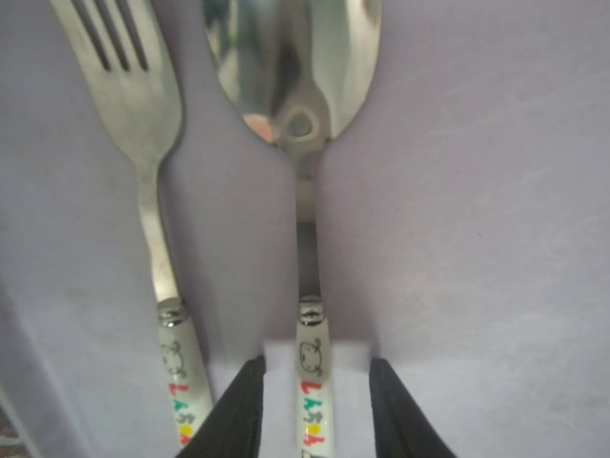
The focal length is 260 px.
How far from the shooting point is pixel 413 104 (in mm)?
64

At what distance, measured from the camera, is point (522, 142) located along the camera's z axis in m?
0.065

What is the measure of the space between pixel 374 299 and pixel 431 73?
62mm

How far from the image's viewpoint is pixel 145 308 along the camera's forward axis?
92mm

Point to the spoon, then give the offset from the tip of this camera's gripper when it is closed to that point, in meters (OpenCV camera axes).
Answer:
(308,245), offset (-0.003, -0.045, -0.018)

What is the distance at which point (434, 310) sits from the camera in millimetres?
85

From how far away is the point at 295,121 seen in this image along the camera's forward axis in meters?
0.065

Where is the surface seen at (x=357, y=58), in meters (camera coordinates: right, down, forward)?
(0.012, -0.038, 0.060)

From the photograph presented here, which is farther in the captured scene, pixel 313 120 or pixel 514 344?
pixel 514 344

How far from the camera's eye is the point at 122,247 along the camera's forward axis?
0.277 feet

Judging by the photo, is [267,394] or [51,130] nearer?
[51,130]

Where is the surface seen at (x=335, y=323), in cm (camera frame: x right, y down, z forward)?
(1.1, 3.1, 8.9)

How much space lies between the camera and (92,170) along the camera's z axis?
0.076 metres

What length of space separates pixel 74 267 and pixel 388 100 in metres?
0.109

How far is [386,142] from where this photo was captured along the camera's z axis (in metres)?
0.068

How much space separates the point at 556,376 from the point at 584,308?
0.093 feet

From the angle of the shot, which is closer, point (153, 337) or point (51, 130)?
point (51, 130)

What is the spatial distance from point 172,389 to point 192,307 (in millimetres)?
28
